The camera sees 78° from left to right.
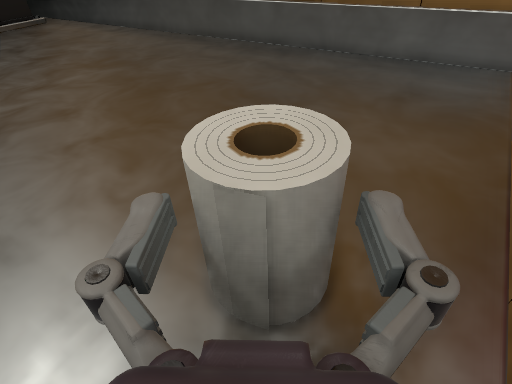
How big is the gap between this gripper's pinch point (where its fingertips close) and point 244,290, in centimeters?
3.4

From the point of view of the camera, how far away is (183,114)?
0.31m

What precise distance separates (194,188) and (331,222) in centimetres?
5.0

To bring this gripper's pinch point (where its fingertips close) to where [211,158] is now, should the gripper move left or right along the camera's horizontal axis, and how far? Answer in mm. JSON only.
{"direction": "left", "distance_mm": 18}

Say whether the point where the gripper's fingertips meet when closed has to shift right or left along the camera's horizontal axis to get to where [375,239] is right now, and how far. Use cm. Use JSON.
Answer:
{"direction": "right", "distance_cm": 3.4}

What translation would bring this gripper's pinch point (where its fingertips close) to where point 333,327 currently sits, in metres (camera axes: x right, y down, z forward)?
(0.030, 0.053, 0.015)

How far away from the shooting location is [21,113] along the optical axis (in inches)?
12.86

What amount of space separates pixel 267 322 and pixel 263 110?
8.9 centimetres

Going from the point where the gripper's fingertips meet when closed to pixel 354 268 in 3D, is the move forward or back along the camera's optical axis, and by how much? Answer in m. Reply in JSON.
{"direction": "forward", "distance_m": 0.038}

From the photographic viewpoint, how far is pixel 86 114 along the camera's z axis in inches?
12.52

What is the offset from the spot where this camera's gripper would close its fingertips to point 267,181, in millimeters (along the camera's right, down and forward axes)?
(0, -9, -27)

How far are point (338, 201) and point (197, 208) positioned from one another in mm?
50

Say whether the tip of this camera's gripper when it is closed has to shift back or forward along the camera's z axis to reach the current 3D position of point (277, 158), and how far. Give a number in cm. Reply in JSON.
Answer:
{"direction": "back", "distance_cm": 1.7}

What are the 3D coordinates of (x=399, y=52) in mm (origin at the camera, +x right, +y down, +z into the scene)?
(187, -182, 409)

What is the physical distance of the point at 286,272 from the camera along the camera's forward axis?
115 mm

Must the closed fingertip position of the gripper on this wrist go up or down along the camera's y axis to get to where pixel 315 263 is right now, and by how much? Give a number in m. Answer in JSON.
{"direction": "down", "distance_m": 0.022}

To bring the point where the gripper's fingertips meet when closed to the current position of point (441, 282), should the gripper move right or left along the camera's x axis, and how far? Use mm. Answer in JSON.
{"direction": "right", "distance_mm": 44}

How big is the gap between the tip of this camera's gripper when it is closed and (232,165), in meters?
0.03

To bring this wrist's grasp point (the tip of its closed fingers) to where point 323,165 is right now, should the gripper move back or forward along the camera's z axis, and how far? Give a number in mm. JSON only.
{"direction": "back", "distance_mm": 22}

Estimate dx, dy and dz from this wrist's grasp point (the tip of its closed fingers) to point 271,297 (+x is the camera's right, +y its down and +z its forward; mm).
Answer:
(3, 36, 4)
